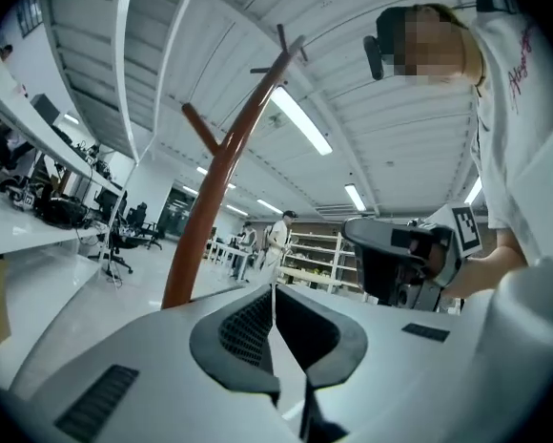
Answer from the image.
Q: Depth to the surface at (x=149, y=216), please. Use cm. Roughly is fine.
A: 421 cm
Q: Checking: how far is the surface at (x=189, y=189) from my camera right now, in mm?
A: 5157 mm
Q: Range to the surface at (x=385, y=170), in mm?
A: 2409 mm
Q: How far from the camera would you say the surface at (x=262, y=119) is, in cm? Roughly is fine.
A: 210 cm
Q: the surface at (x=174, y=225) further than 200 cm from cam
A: Yes
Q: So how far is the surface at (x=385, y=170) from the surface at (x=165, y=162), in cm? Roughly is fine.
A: 678 cm
